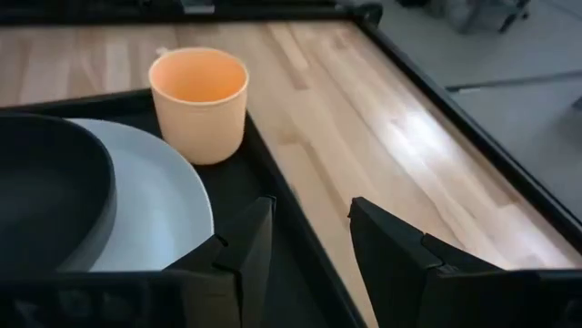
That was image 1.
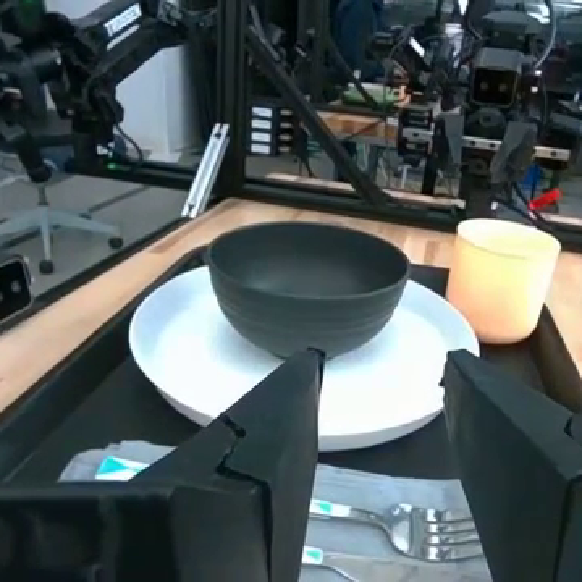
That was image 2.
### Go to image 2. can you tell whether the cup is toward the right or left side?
right

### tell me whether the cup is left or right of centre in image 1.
left

